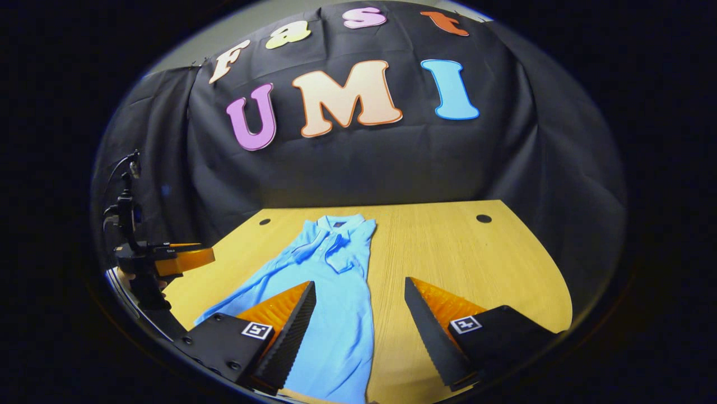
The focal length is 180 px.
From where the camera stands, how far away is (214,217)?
0.757 m

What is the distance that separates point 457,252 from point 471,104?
56.3 cm

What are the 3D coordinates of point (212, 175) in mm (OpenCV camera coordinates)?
(-705, -166, 632)

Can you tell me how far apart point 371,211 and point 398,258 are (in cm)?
28.9

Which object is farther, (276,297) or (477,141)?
(477,141)

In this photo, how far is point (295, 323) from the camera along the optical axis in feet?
0.264

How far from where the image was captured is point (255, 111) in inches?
21.04

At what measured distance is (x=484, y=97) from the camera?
41.6cm

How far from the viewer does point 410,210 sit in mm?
618

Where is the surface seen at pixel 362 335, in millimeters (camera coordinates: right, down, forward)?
(6, 238, 222)

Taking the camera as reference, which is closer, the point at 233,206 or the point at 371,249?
the point at 371,249

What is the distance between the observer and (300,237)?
1.823ft

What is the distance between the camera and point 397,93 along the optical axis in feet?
1.596

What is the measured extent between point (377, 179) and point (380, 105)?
1.007 ft

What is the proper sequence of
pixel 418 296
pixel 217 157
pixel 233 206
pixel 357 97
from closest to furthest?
pixel 418 296 → pixel 357 97 → pixel 217 157 → pixel 233 206

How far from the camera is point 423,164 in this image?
59.3 cm

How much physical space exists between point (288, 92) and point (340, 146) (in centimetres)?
32.9

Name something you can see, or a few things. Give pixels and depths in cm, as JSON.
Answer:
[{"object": "table", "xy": [447, 252], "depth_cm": 38.4}, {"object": "shirt", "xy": [335, 292], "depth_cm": 32.7}]
